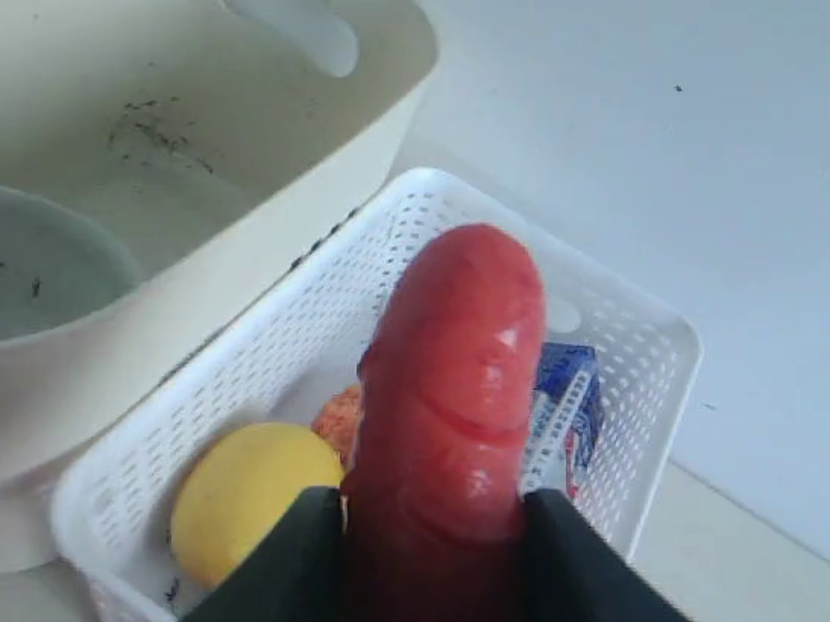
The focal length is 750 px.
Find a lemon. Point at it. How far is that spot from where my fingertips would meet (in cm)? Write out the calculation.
Where the fingertips would meet: at (437, 544), depth ≈ 12.0 cm
Lemon: at (249, 495), depth ≈ 24.4 cm
Ahead = object depth − fingertip depth = 24.4 − 12.0 = 12.4 cm
Right of the fingertips ≈ -5.9 cm
Down from the fingertips ≈ 1.9 cm
Straight-line distance = √(ahead² + right² + down²) = √(12.4² + (-5.9)² + 1.9²) = 13.9 cm
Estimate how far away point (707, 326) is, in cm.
32.5
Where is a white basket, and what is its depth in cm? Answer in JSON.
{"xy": [659, 352], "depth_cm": 31.7}
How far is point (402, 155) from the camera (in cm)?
35.2
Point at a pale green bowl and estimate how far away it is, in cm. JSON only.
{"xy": [20, 281], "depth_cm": 30.4}
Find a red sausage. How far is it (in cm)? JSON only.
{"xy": [452, 439], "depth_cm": 10.0}
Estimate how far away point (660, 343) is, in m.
0.32
